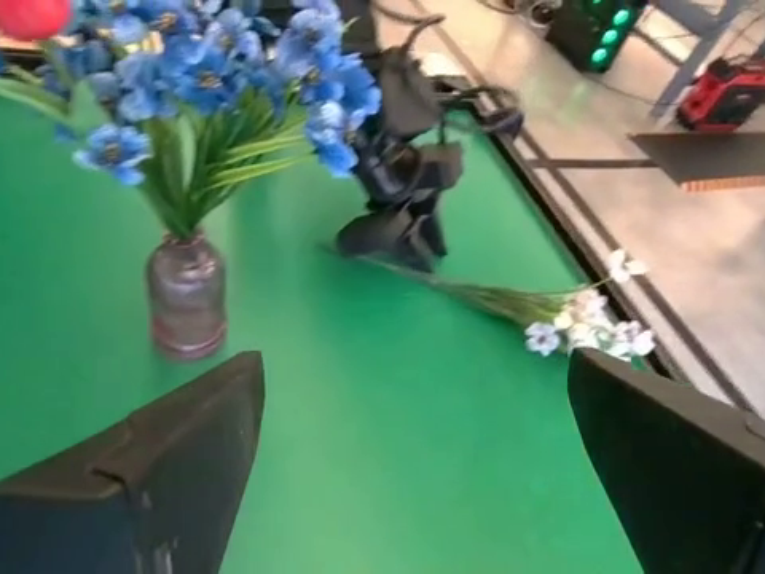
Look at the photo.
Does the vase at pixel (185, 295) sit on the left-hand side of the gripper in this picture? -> Yes.
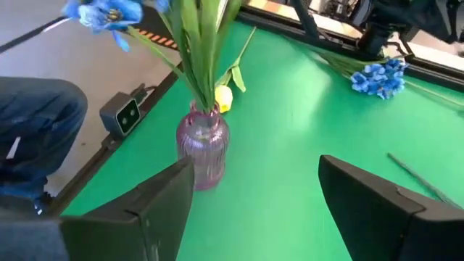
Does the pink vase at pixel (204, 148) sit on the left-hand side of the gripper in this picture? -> Yes.
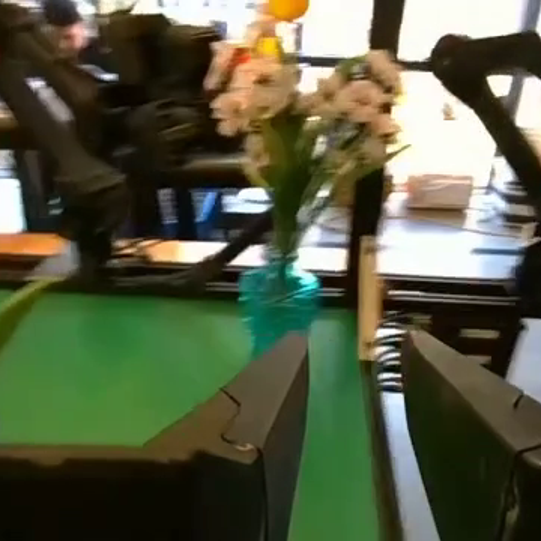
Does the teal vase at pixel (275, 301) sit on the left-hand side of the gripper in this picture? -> Yes.
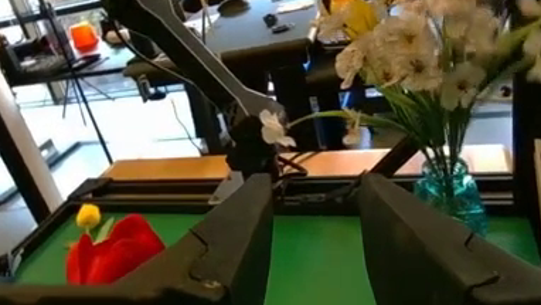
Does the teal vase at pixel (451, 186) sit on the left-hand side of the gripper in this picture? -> No.
